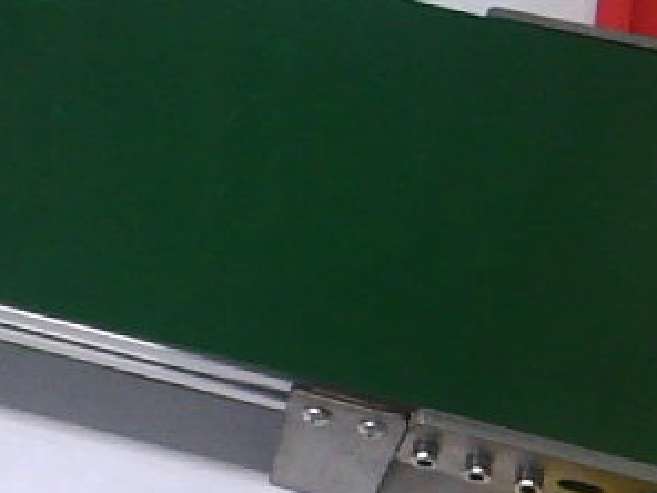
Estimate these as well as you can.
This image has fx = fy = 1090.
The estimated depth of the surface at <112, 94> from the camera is 0.337 meters.
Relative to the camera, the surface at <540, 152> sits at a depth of 0.347 meters.
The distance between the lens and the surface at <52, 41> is 0.346 meters.
